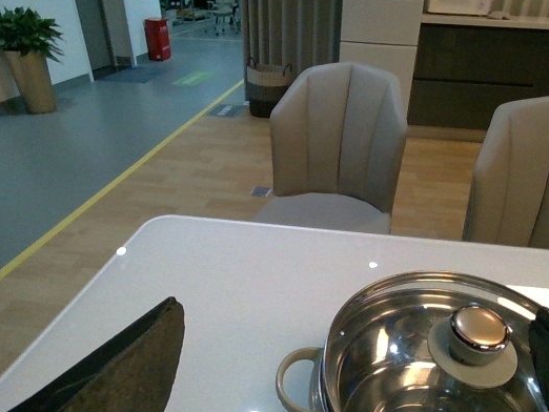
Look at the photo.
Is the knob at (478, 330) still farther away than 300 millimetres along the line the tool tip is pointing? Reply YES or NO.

NO

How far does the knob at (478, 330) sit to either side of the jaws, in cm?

Right 11.6 centimetres

